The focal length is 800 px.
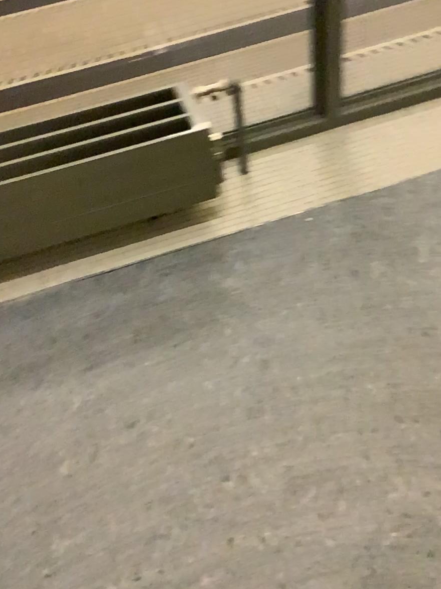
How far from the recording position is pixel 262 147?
6.93 ft

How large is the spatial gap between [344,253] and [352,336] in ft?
0.77

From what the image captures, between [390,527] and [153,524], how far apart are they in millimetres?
410

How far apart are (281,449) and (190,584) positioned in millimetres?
292

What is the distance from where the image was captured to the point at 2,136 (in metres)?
1.80

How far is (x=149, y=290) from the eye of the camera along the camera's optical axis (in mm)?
1812

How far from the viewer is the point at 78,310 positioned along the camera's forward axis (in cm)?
180

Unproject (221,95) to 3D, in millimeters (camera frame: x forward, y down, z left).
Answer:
(2105, -536, -1)

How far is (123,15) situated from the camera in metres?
2.69

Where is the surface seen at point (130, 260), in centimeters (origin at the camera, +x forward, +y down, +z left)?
(188, -8, 21)

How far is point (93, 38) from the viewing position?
261 cm

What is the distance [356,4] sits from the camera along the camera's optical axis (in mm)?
2542

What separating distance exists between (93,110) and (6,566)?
1.04 metres

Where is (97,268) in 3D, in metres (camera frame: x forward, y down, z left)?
(1.88, -0.06, 0.29)

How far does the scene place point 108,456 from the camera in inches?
60.6

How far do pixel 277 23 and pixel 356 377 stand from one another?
1406 millimetres

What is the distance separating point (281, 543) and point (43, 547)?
0.41 m

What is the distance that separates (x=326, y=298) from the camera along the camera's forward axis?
175cm
